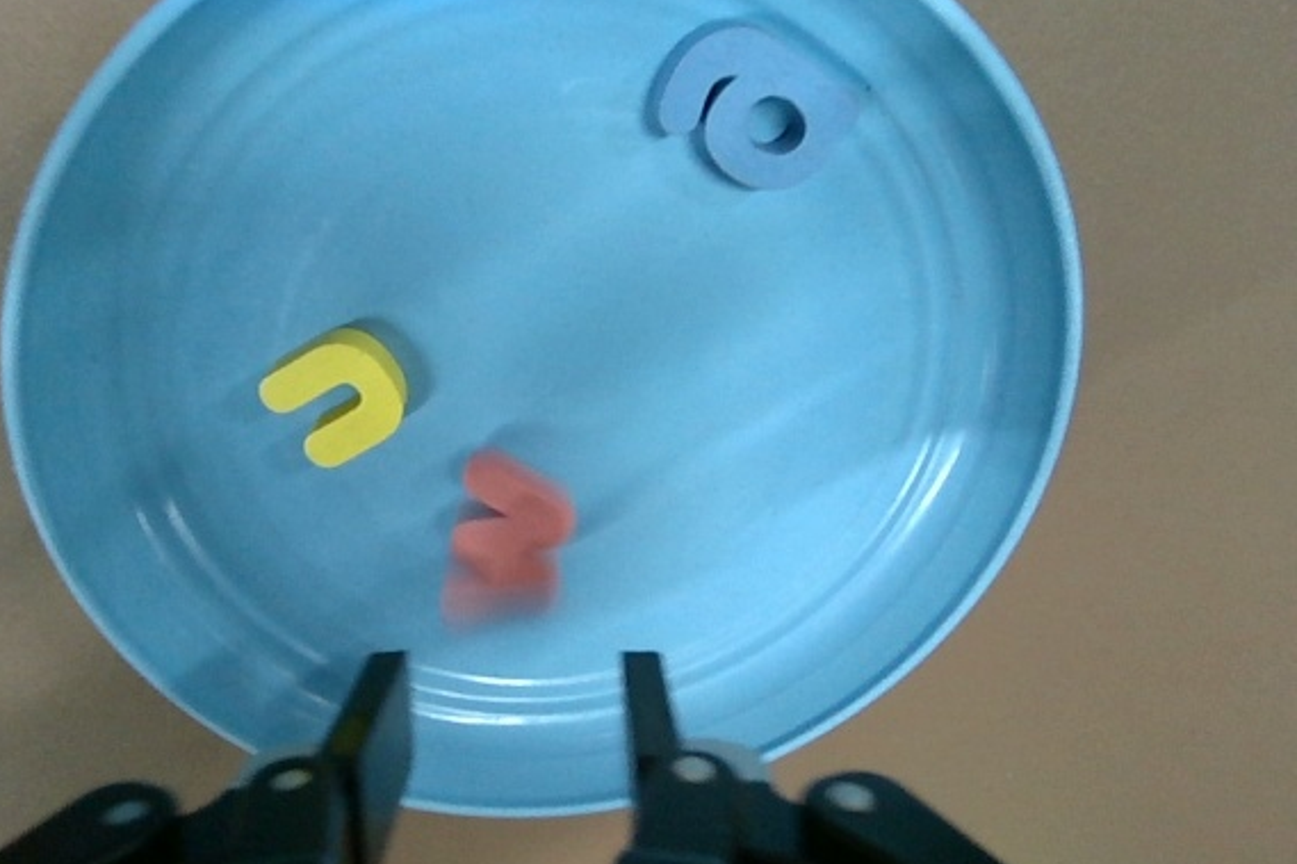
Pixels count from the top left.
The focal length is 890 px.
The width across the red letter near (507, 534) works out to 0.025 meters.
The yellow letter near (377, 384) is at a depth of 0.173 meters.
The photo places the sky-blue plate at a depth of 0.147 meters.
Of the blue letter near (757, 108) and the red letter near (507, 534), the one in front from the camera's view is the blue letter.
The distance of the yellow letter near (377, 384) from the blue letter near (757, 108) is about 0.089 meters.
